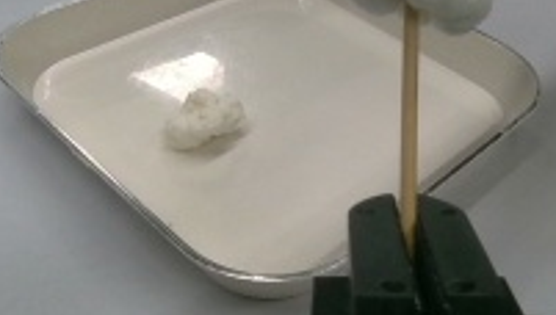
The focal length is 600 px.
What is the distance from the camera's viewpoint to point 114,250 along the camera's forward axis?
0.175 meters

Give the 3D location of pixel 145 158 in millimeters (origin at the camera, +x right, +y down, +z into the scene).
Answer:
(-42, 1, 199)

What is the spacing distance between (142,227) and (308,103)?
0.256 ft

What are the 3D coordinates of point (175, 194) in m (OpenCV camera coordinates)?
(-0.031, 0.012, 0.188)

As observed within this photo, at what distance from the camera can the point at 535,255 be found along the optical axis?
17.7 centimetres

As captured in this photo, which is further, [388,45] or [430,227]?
[388,45]

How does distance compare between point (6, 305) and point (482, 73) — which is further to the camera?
point (482, 73)

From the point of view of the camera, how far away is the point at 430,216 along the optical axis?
9.7 cm

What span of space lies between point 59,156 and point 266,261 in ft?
0.261

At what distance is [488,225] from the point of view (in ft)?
0.610

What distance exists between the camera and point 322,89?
23.1 centimetres

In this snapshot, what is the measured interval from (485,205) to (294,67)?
93mm

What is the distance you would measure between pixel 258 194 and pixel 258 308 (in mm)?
41

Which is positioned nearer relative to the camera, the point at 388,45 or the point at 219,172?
the point at 219,172

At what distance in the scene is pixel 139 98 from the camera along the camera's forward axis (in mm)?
222

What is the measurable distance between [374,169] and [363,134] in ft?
0.059

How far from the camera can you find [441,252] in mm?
85

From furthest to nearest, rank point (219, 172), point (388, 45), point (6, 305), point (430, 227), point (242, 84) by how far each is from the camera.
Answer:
point (388, 45) → point (242, 84) → point (219, 172) → point (6, 305) → point (430, 227)

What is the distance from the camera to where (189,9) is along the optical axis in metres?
0.266

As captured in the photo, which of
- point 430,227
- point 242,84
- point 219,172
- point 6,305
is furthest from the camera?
point 242,84

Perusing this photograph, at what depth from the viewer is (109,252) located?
0.570ft

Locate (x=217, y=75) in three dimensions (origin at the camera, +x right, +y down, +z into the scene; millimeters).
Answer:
(-22, -30, 234)

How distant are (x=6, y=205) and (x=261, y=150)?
79mm
